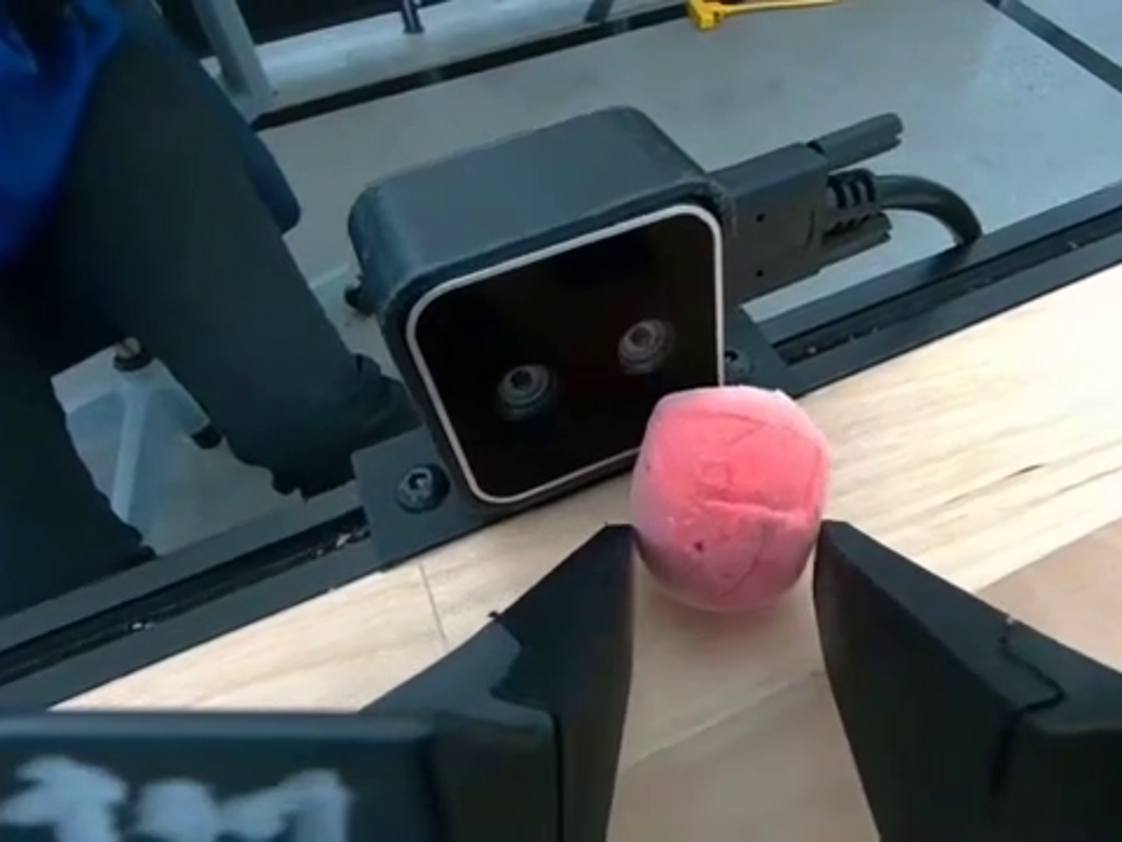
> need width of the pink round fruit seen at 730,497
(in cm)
Approx. 2.5 cm
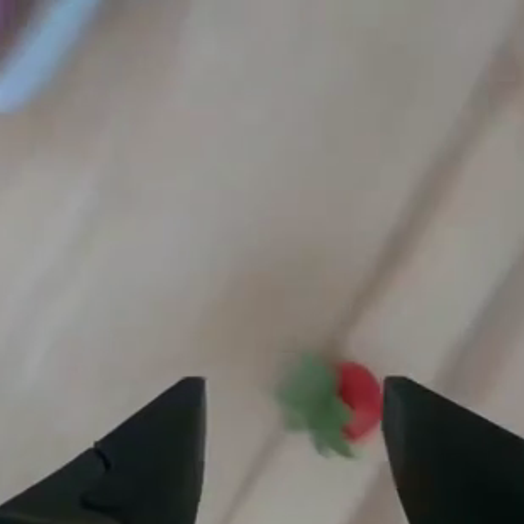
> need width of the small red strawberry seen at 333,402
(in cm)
Approx. 4.0 cm
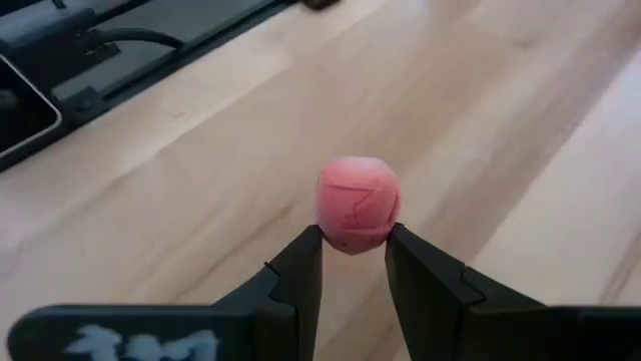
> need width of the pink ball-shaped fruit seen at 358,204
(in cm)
Approx. 2.5 cm
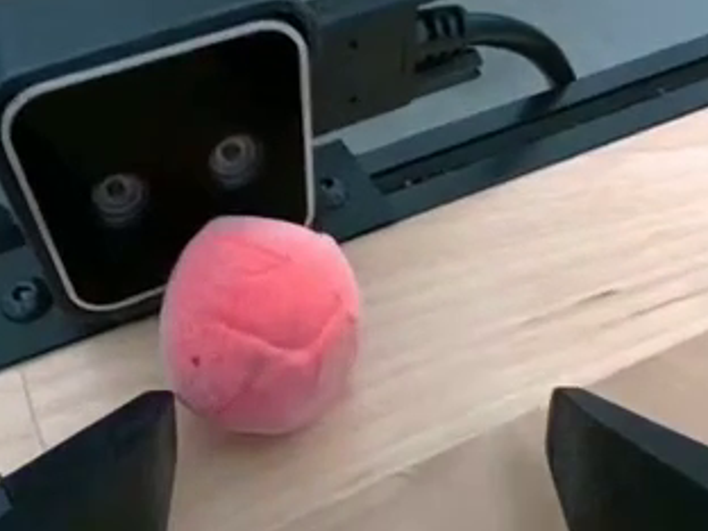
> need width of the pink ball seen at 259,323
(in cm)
Approx. 2.9 cm
